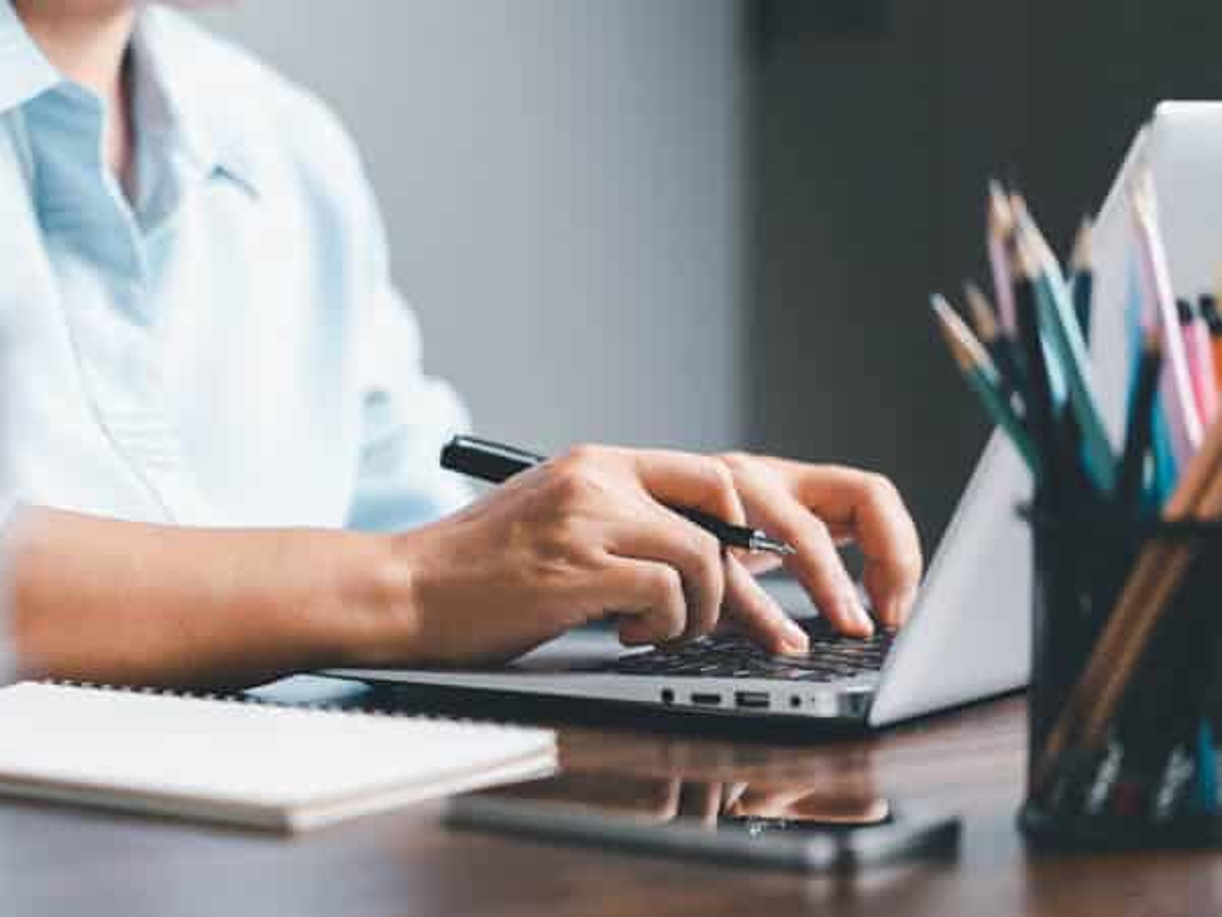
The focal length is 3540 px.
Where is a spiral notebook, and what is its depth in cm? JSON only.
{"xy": [190, 754], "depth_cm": 103.3}
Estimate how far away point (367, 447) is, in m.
1.87
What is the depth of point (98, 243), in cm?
166.5
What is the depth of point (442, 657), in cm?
129.3
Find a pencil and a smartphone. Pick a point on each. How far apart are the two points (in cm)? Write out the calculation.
Pencil: at (1168, 327), depth ≈ 97.1 cm
Smartphone: at (715, 820), depth ≈ 99.7 cm
Offset across the image ≈ 18.4 cm
Depth offset = 99.7 − 97.1 = 2.6 cm
Distance = √(offset across the image² + depth offset²) = √(18.4² + 2.6²) = 18.6 cm
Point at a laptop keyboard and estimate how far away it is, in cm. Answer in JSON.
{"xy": [762, 663], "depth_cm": 123.5}
